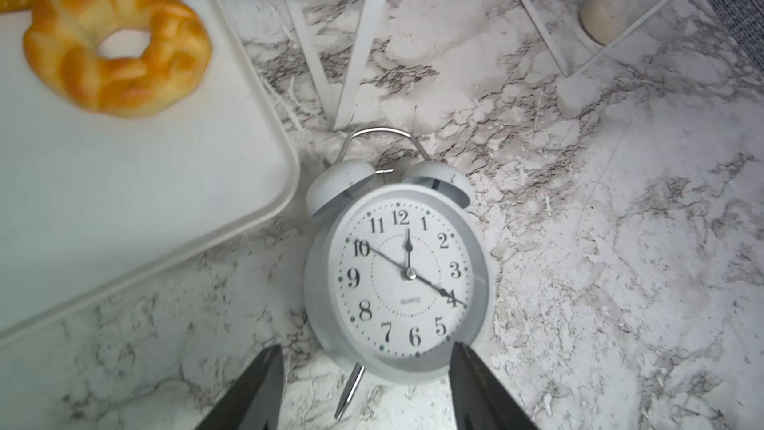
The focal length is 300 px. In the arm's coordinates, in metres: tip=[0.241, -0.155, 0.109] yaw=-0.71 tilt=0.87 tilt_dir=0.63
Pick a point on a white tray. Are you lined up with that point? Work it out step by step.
White tray: pixel (73, 199)
Where the gripper would land, going straight down: (324, 340)
Error right in the image ≈ -0.148 m
Error up in the image ≈ 0.072 m
Image right, in the arm's axes = (cos(yaw), sin(yaw)) = (cos(-0.71), sin(-0.71)) = (0.758, -0.652)
Image up, in the arm's axes = (-sin(yaw), cos(yaw)) = (0.652, 0.758)
Move = error right · image right + error up · image up = -0.148 · (0.758, -0.652) + 0.072 · (0.652, 0.758) = (-0.065, 0.151) m
Target = tip + move = (0.241, -0.155) + (-0.065, 0.151) = (0.176, -0.004) m
Length of the move = √((-0.065)² + 0.151²) = 0.164 m
Lined up (within 0.02 m)? 0.164 ≥ 0.02, so no
